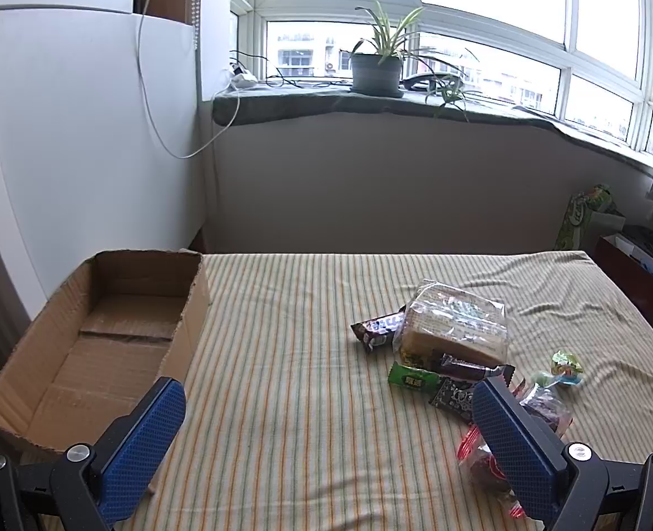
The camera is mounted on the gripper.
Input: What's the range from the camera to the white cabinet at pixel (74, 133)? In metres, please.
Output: 0.312 metres
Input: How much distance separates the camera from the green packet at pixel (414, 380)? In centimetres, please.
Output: 29.0 centimetres
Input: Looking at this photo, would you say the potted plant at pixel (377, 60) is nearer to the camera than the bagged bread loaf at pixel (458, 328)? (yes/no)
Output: No
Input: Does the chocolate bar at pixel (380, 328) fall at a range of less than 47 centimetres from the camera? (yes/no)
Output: Yes
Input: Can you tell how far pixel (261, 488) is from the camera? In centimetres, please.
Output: 20.9 centimetres
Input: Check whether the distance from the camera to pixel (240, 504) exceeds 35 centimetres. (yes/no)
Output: No
